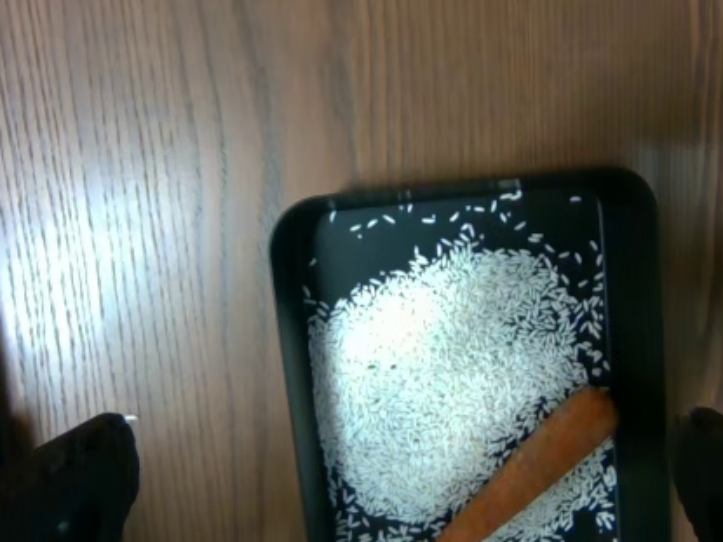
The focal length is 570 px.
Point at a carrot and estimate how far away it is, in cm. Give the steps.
Position in the image: (579, 424)
Edge pixels: (507, 460), (537, 494)
Size in the image = √((537 − 507)² + (494 − 460)²) = 45 px
Actual size ≈ 2.3 cm
Depth = focal length × actual size ÷ size in the image = 570 × 2.3 ÷ 45 = 29.1 cm
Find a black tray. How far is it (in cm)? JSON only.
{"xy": [610, 216], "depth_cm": 30.7}
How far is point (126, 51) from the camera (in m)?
0.278
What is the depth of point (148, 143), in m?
0.284
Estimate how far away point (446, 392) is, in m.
0.313
